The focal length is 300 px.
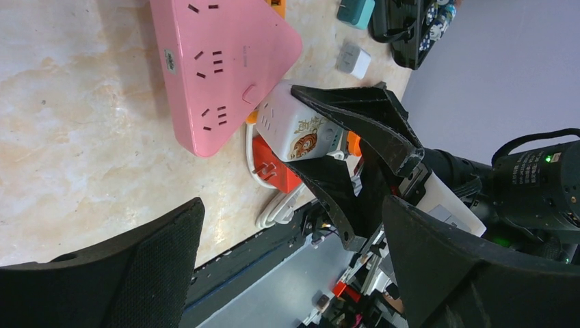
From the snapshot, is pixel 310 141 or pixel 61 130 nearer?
pixel 61 130

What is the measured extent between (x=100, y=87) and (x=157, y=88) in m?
0.043

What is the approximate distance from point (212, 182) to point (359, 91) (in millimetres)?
195

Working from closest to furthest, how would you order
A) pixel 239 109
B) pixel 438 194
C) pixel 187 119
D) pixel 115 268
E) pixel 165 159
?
1. pixel 115 268
2. pixel 438 194
3. pixel 187 119
4. pixel 239 109
5. pixel 165 159

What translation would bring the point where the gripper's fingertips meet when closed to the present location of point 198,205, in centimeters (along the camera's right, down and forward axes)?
(-4.5, 0.0, -1.3)

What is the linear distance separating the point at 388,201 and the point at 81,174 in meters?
0.227

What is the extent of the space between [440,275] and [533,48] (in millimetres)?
728

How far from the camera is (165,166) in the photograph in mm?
284

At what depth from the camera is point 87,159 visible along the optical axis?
0.225 m

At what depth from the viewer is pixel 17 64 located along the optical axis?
6.78 inches

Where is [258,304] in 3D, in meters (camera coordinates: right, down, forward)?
(-0.073, 0.285, 0.597)

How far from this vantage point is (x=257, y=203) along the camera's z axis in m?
0.440

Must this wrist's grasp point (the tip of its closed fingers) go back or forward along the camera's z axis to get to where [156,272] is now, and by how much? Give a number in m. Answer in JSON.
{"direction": "back", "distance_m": 0.054}

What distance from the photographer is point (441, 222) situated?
10.8cm

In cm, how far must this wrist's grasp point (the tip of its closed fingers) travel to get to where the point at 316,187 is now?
11.5

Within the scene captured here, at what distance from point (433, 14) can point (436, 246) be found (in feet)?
1.746

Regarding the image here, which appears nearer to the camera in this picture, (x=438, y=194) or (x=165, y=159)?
(x=438, y=194)

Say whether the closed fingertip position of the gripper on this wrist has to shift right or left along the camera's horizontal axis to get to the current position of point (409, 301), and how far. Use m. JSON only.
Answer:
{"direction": "right", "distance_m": 0.044}

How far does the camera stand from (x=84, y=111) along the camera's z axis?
0.689 feet

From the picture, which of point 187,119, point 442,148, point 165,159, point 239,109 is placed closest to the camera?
point 187,119

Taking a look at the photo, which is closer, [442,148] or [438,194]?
[438,194]

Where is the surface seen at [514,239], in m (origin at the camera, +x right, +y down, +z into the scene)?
(0.179, 0.061, 0.238)

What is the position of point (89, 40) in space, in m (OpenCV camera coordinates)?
(-0.136, -0.082, 0.194)

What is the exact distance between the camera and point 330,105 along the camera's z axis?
0.759ft

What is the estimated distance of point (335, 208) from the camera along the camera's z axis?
0.819 ft

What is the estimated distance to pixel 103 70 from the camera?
0.208 m

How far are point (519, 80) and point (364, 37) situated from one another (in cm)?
40.4
